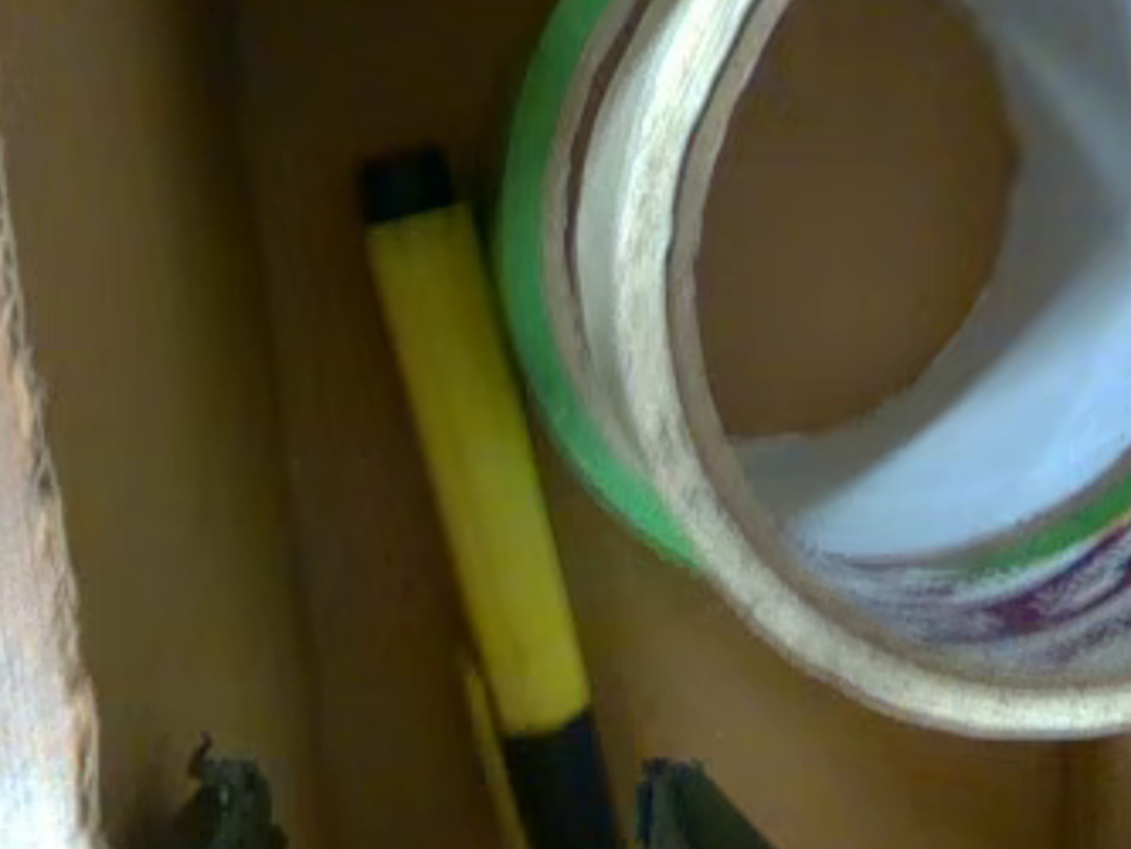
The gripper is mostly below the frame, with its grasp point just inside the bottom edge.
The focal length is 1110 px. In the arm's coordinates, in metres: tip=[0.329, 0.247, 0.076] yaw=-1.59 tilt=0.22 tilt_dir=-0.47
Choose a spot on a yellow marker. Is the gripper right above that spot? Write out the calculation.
Yellow marker: at (422, 236)
Where the gripper would land: (415, 512)
Offset right in the picture: about 0.001 m
Offset up in the picture: about 0.044 m
Picture right, in the arm's axes = (cos(yaw), sin(yaw)) = (cos(-1.59), sin(-1.59)) = (-0.019, -1.000)
Picture up, in the arm's axes = (-sin(yaw), cos(yaw)) = (1.000, -0.019)
Move = offset right * picture right + offset up * picture up = 0.001 * (-0.019, -1.000) + 0.044 * (1.000, -0.019) = (0.044, -0.002) m
Target = tip + move = (0.329, 0.247) + (0.044, -0.002) = (0.373, 0.245) m
Distance to move = sqrt(0.044^2 + (-0.002)^2) = 0.044 m
Lined up (within 0.02 m)? 0.044 >= 0.02, so no
